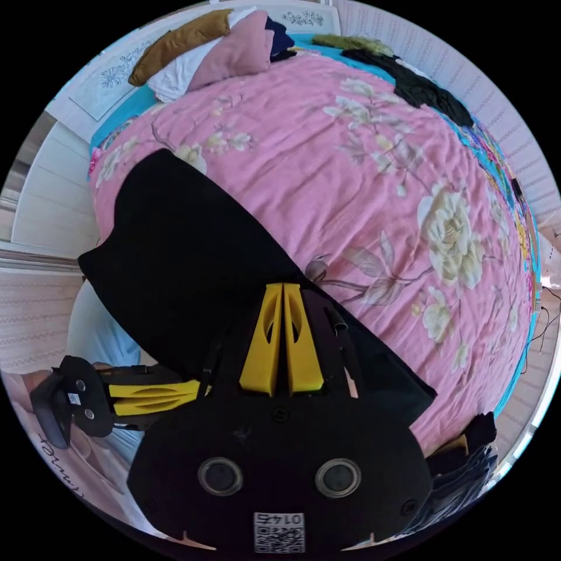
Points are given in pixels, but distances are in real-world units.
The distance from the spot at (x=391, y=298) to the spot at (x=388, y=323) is 3.6 cm.
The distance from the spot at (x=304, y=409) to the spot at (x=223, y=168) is 31.3 cm.
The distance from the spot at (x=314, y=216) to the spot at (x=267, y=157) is 13.4 cm.
